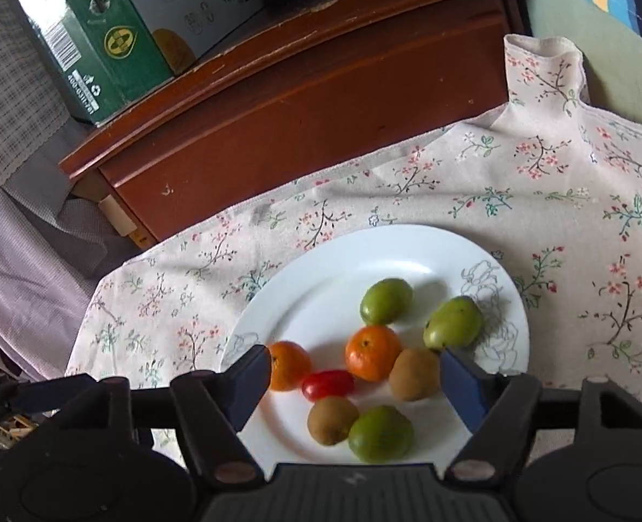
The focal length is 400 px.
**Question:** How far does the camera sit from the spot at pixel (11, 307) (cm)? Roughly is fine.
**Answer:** ~55 cm.

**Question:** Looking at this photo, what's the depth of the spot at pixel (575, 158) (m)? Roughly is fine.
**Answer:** ~0.27 m.

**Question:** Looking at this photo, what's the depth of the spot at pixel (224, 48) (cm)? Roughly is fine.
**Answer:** ~31 cm.

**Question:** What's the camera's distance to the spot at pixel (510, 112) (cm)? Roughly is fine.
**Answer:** ~33 cm.

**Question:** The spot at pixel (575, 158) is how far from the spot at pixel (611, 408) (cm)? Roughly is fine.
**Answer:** ~27 cm.

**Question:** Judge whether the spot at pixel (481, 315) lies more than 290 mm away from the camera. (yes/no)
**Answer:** No.

